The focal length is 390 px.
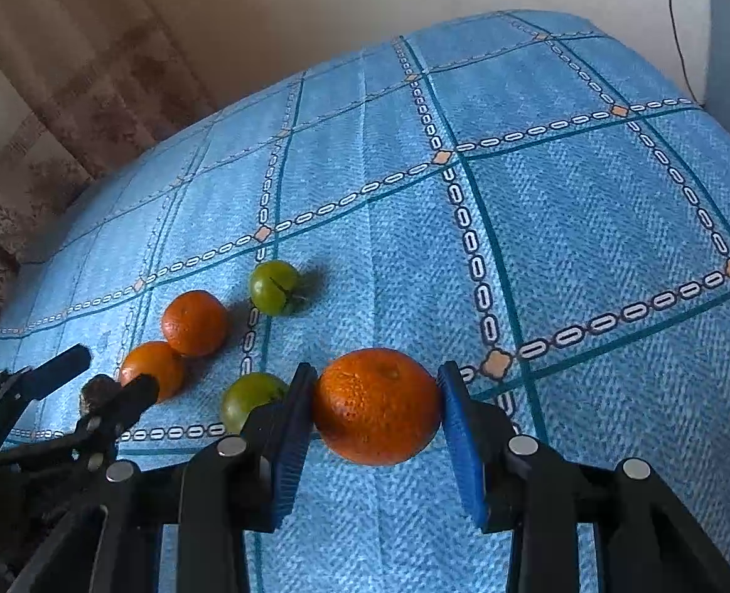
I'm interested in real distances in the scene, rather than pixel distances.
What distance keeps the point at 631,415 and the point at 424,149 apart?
189 mm

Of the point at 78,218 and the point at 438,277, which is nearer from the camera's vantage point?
the point at 438,277

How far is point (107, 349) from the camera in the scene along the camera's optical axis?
0.833 feet

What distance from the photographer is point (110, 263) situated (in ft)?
1.036

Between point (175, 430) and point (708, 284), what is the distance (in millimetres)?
278

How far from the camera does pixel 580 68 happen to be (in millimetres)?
218

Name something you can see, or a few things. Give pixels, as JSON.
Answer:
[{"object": "curtain", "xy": [5, 124]}]

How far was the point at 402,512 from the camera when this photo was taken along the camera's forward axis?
13.1 centimetres

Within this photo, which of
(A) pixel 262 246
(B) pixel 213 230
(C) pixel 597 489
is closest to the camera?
(C) pixel 597 489

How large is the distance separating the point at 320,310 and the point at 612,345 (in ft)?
0.454

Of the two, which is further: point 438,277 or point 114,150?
point 114,150

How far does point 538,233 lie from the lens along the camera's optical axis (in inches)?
6.61

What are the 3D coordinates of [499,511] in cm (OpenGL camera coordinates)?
(2.5, -4.2, -6.3)

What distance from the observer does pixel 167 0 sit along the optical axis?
72.2 centimetres

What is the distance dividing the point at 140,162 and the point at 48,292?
0.220 m

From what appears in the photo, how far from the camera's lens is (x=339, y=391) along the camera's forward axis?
0.104 m

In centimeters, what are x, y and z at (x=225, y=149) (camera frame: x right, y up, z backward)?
(-14.3, 14.6, -35.3)

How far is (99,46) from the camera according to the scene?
564 millimetres
